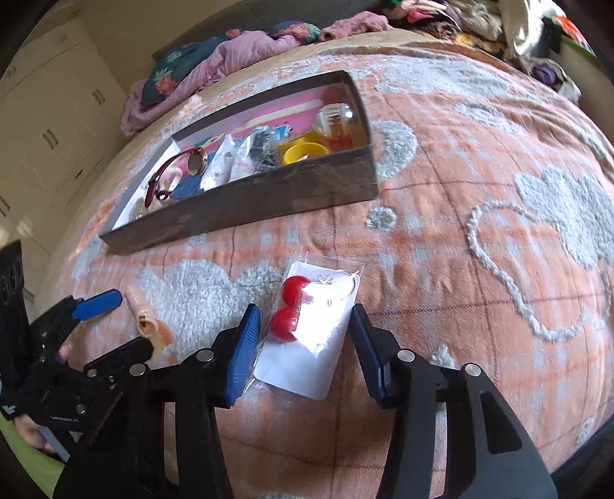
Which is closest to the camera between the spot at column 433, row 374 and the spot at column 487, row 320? The spot at column 433, row 374
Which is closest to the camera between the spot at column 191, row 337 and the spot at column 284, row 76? The spot at column 191, row 337
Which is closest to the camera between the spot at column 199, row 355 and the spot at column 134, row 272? The spot at column 199, row 355
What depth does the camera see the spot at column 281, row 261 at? 14.9 cm
